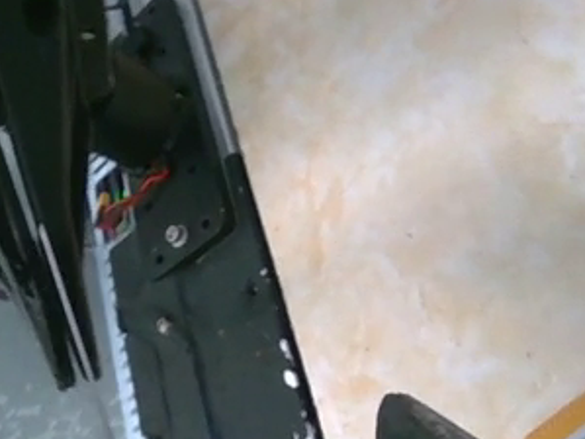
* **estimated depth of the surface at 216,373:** 46.0 cm
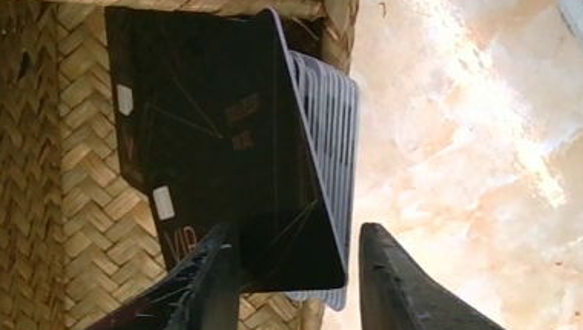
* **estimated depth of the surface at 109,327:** 8.9 cm
